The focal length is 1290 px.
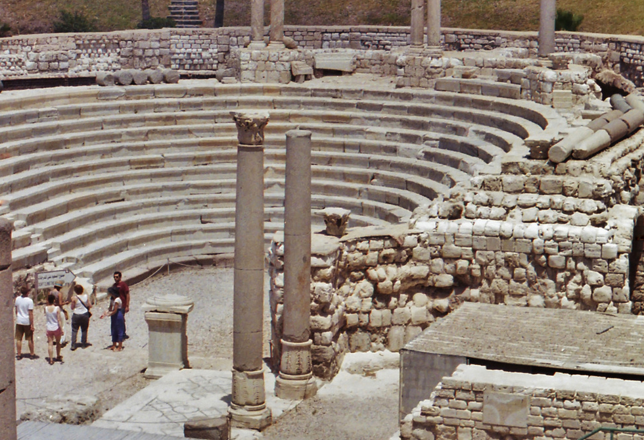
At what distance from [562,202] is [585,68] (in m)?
11.4

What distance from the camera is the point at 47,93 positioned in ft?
95.0

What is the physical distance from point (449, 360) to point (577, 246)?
4794mm

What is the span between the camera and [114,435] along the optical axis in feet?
50.9

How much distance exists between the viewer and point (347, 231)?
66.6 ft

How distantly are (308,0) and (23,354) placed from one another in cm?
3730

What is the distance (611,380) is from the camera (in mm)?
13667

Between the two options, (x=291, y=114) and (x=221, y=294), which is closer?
(x=221, y=294)

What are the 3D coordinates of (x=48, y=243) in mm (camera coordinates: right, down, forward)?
(-5199, 436, 24591)

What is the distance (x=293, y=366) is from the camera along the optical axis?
18.1 metres

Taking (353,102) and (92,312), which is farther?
(353,102)

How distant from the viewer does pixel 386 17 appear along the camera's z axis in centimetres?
5307

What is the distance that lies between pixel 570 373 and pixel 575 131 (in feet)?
24.2

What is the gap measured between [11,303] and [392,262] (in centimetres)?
1083

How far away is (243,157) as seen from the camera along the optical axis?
17386 millimetres

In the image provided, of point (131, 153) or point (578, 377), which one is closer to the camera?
point (578, 377)

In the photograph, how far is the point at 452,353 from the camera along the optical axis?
50.2 feet

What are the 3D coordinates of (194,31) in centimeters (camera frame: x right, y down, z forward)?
(-414, -611, 4156)

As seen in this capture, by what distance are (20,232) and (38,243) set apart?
0.40 metres

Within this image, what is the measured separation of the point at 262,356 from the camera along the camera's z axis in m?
17.8

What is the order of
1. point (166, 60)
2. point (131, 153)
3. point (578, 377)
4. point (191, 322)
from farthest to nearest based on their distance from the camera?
point (166, 60) → point (131, 153) → point (191, 322) → point (578, 377)

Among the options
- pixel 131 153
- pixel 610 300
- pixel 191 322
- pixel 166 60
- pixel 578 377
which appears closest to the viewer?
pixel 578 377

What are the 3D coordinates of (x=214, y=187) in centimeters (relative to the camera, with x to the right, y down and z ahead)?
(-236, -72, 2827)
